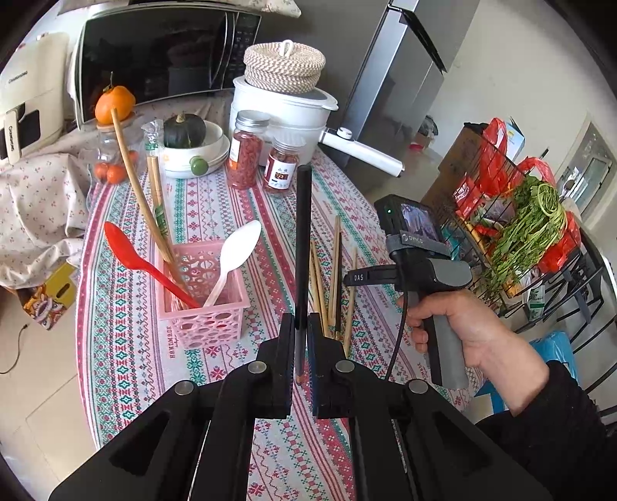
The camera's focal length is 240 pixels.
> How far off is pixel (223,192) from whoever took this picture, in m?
0.426 m.
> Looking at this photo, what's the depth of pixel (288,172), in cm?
41.2 cm.
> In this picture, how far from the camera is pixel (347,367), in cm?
7.4 cm.
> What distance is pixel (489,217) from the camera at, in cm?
36.2 cm.
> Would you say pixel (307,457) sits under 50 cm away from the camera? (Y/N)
Y.
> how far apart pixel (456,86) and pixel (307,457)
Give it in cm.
320.8 cm.
